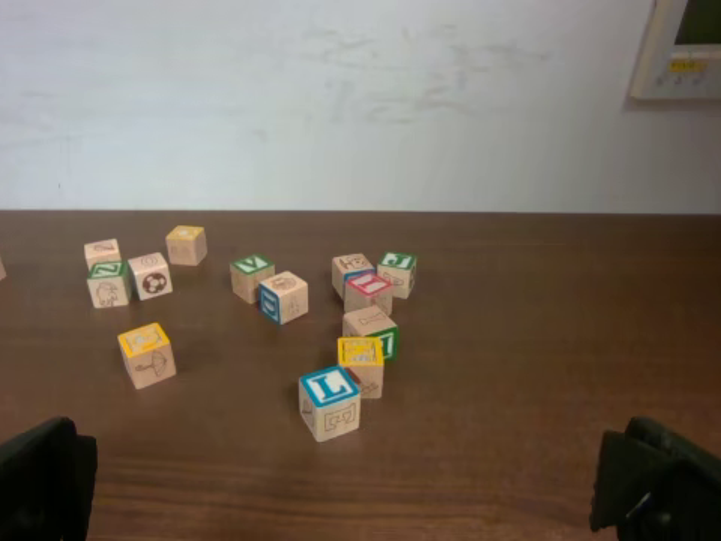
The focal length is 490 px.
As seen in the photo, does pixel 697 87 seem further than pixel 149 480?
Yes

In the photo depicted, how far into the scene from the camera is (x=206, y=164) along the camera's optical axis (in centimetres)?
58.6

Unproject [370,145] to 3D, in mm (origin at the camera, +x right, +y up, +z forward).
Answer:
(11, 150, 584)

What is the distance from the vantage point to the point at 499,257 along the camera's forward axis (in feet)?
1.71

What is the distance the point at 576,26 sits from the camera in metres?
0.53

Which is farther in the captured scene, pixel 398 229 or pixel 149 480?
pixel 398 229

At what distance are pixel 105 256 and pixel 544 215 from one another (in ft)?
1.65

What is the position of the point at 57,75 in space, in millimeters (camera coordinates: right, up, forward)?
(-345, 222, 525)

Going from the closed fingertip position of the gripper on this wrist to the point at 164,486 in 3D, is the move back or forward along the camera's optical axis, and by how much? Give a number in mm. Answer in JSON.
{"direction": "forward", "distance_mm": 172}

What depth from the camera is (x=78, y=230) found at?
55.2 centimetres

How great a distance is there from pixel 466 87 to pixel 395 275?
0.26 metres

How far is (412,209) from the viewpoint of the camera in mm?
628

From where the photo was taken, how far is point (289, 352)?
37.5 centimetres

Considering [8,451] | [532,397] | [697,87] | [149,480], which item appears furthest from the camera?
[697,87]

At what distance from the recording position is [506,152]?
23.49 inches

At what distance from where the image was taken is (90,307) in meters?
0.42

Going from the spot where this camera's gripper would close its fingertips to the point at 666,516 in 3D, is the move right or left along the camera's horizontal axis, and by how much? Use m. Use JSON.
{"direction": "right", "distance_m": 0.055}

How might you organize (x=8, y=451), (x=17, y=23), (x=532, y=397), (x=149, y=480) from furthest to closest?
(x=17, y=23), (x=532, y=397), (x=149, y=480), (x=8, y=451)

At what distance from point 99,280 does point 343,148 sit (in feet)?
1.03

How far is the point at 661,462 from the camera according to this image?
0.267 ft

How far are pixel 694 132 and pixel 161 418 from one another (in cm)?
64.5

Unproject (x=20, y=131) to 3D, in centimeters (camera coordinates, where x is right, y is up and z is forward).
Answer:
(-41.0, 16.8, 55.2)

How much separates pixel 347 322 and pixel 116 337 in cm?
19.0

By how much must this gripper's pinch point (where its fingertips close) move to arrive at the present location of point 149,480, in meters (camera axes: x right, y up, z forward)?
(-0.113, -0.086, 0.176)

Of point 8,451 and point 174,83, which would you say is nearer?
point 8,451

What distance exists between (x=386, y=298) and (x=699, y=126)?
1.482ft

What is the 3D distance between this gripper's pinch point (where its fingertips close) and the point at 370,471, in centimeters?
20.7
